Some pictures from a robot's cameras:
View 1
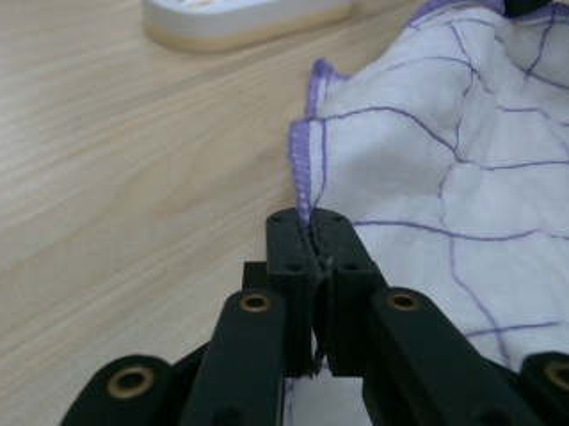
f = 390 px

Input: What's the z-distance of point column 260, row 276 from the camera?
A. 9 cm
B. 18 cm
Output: A
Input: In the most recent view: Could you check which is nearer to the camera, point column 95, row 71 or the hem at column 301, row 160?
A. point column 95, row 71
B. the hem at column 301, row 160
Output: B
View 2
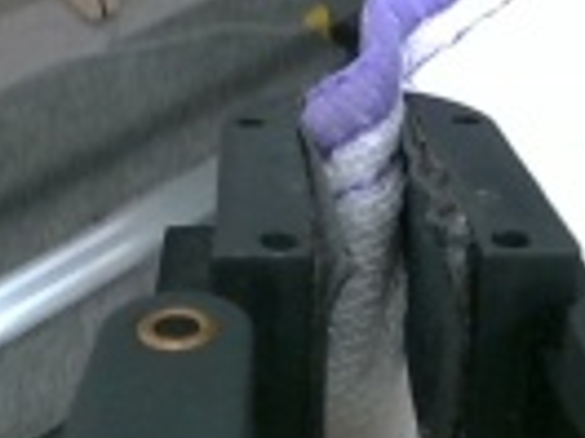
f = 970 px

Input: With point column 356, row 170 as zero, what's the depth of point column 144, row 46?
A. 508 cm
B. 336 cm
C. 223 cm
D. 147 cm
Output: D
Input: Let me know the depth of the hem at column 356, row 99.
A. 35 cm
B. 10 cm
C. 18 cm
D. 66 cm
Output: B
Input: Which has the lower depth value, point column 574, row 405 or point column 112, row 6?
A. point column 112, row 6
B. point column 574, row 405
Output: B
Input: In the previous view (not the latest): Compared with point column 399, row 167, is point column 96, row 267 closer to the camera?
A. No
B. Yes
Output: B
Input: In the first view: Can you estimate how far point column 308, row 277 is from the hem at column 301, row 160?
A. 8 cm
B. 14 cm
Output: A
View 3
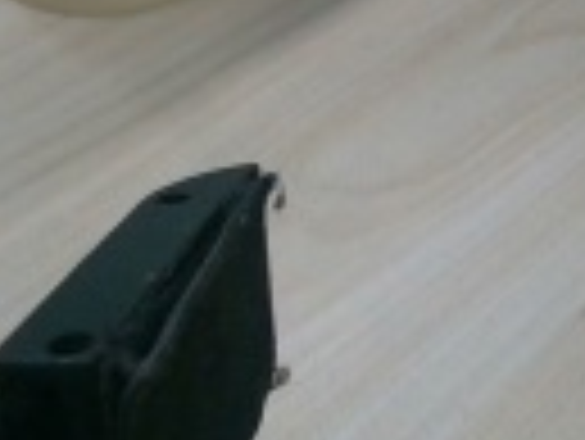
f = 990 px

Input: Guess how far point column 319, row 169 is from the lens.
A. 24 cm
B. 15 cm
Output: A
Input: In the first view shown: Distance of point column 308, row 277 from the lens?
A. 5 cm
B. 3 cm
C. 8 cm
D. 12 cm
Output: C
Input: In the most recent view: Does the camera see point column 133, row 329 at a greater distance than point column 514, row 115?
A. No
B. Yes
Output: A
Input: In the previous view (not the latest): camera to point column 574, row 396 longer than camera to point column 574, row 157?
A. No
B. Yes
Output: A
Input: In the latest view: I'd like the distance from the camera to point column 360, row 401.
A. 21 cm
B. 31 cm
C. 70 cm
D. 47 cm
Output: A
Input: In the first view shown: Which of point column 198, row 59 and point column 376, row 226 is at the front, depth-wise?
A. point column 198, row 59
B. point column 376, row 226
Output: B
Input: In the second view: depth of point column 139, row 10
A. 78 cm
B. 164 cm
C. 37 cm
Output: B
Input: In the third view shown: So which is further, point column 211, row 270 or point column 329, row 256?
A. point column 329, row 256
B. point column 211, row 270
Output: A
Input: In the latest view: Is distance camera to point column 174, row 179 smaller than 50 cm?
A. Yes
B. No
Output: A
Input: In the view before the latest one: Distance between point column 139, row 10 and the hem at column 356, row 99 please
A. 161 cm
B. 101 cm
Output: A
